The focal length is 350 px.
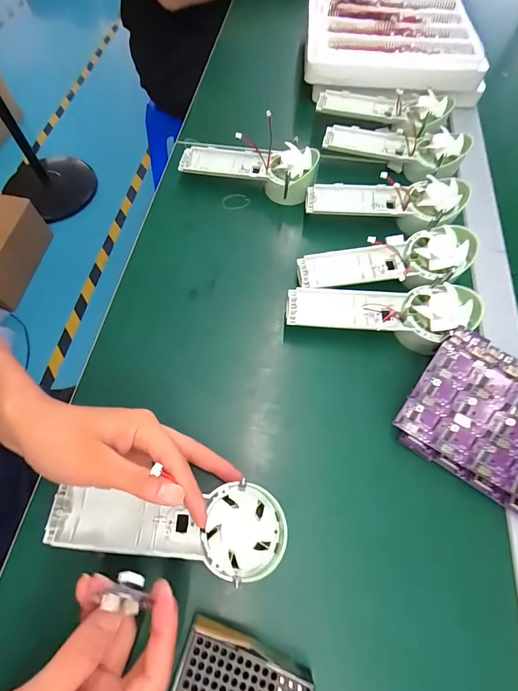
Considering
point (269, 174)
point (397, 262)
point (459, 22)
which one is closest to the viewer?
point (397, 262)

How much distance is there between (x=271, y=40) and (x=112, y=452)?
0.927 metres

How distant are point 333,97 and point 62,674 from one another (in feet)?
2.177

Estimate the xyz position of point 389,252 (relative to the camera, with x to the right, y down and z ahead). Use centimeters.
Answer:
(14.1, -10.2, 38.6)

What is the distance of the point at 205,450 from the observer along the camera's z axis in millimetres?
303

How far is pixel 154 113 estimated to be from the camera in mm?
1012

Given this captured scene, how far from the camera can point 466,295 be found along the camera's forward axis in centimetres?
34.4

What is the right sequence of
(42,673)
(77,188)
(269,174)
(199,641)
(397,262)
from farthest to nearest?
(77,188)
(269,174)
(397,262)
(199,641)
(42,673)

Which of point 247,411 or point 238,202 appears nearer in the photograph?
point 247,411

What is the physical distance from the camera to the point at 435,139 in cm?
44.2

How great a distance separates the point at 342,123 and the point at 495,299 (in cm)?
63.9

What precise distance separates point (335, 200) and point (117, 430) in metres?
0.376

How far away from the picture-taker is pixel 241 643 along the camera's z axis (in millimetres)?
248

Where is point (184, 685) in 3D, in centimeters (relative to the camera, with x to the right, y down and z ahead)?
(-5.1, 22.9, 24.3)

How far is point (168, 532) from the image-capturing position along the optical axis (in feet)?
0.891

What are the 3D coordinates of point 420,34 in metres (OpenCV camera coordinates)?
(0.230, -0.448, 0.496)

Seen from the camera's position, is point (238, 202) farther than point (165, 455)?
Yes

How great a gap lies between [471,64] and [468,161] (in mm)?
189

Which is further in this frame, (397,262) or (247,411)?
(397,262)

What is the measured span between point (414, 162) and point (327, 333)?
0.271 metres

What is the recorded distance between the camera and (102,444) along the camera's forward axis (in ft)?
0.806

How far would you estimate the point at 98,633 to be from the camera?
20.6cm

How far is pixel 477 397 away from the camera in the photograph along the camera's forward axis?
29.2cm
